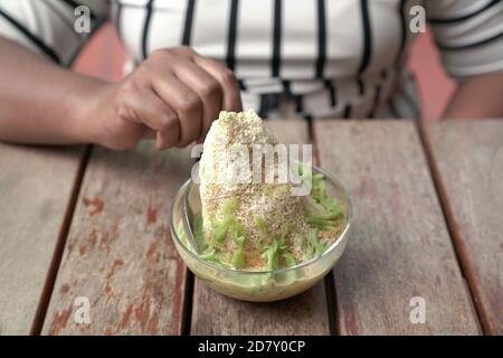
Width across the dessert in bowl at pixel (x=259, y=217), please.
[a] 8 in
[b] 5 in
b
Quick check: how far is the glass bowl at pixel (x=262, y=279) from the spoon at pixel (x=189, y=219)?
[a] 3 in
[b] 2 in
a
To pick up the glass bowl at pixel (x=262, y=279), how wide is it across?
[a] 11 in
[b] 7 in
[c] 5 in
c
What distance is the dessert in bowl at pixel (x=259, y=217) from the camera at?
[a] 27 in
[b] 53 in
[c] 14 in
a
